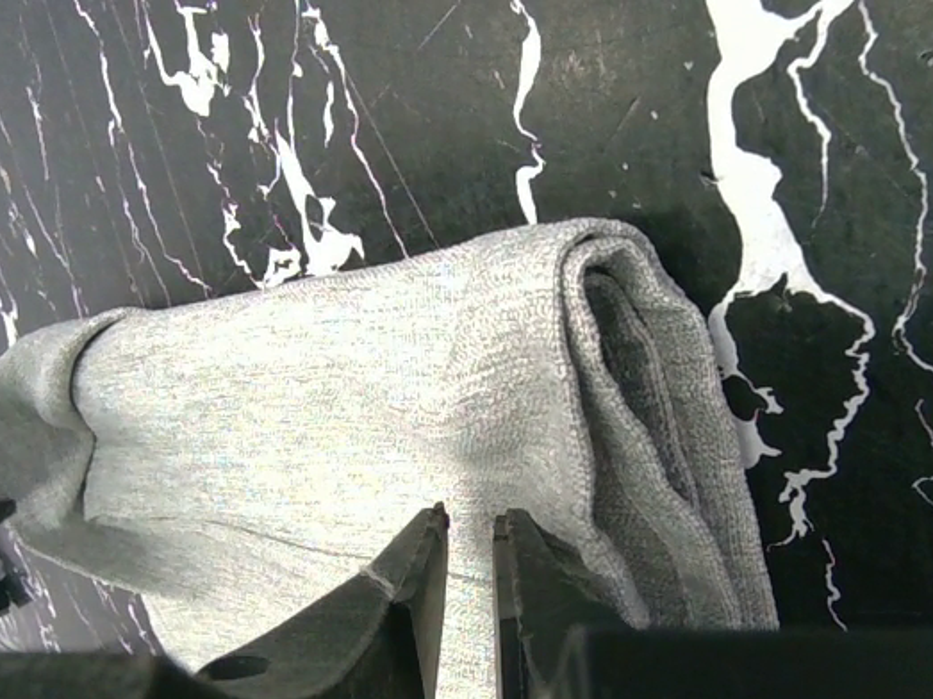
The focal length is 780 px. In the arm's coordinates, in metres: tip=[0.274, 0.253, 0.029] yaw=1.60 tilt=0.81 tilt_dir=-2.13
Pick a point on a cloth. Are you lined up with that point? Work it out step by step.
Cloth: at (222, 437)
Going straight down, the gripper lands at: (473, 521)
Offset right in the image ≈ -0.082 m
Offset up in the image ≈ -0.006 m, after correcting for the viewing angle (in raw pixels, the point is above the landing spot)
Image right, in the arm's axes = (cos(yaw), sin(yaw)) = (cos(1.60), sin(1.60)) = (-0.029, 1.000)
Image up, in the arm's axes = (-sin(yaw), cos(yaw)) = (-1.000, -0.029)
Move = offset right × image right + offset up × image up = -0.082 × (-0.029, 1.000) + (-0.006) × (-1.000, -0.029) = (0.008, -0.082) m
Goal = tip + move = (0.274, 0.253) + (0.008, -0.082) = (0.282, 0.171) m
Distance to move = √(0.008² + (-0.082)²) = 0.082 m
Lined up (within 0.02 m)? 0.082 ≥ 0.02, so no
